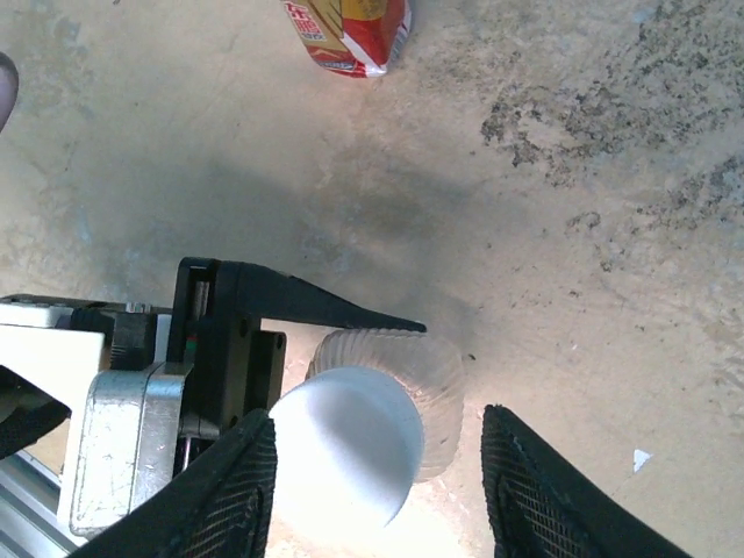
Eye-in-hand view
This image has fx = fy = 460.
Compared with the fingertips, the thin white scrap sits off to the side by 163 millimeters to the right.
